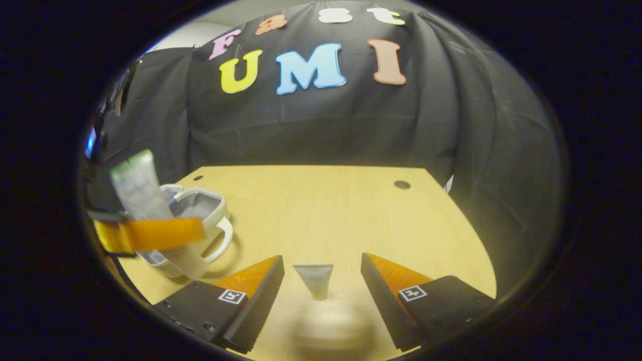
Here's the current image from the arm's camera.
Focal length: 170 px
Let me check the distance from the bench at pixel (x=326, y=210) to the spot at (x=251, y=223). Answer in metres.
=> 0.188 metres.
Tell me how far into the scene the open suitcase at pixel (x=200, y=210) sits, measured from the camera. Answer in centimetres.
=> 37.1 centimetres.
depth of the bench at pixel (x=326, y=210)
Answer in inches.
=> 15.0 inches.
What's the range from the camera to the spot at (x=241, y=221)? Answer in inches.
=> 14.0 inches.
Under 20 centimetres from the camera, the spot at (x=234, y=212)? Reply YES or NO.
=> NO.
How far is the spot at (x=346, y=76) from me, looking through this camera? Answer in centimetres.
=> 54.1 centimetres.
